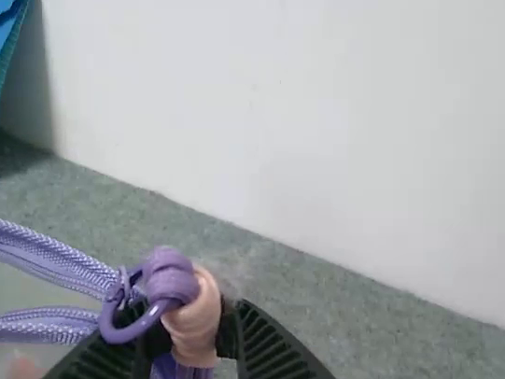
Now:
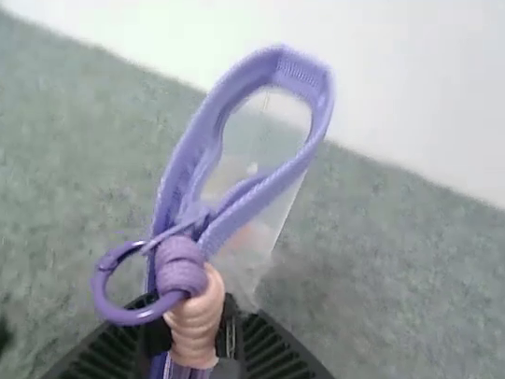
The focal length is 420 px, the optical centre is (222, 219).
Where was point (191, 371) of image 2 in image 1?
moved
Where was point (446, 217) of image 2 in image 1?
out of view
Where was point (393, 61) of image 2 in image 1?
[477, 210]
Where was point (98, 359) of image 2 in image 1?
on the gripper
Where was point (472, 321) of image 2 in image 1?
out of view
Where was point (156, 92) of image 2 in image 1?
[210, 237]
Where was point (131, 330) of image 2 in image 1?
on the gripper
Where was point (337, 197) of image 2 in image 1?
[424, 368]
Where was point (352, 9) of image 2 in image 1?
[424, 159]
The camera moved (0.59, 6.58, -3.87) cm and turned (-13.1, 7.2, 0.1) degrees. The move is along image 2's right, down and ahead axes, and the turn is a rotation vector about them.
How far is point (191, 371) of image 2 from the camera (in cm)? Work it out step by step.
Match in image 1: it moved, so can't triangulate
Depth ~ 12.2 cm
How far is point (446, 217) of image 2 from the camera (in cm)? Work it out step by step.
Match in image 1: out of view, so can't triangulate
Depth ~ 47.5 cm
